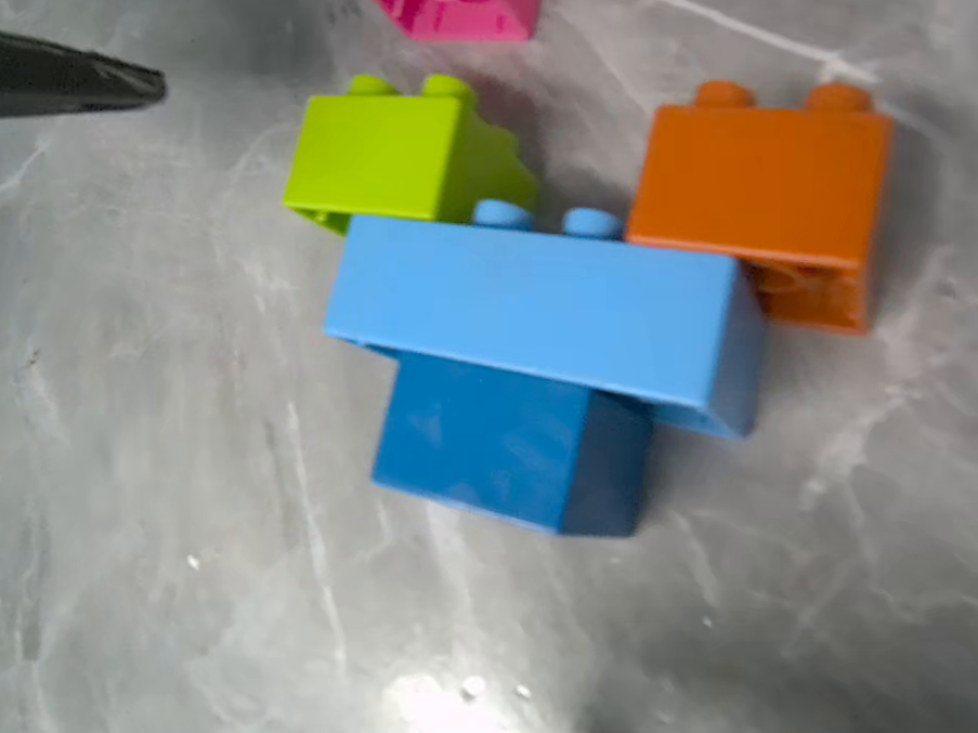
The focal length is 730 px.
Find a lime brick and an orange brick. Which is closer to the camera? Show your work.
Lime brick: at (386, 151), depth ≈ 11.3 cm
Orange brick: at (763, 180), depth ≈ 9.2 cm
Compare the depths: 9.2 < 11.3
Closer: orange brick
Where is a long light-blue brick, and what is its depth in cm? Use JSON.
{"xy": [544, 309], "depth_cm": 9.8}
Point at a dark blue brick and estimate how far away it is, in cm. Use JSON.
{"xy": [511, 445], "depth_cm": 9.7}
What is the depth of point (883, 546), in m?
0.108
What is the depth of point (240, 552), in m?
0.152
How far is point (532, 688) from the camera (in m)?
0.124
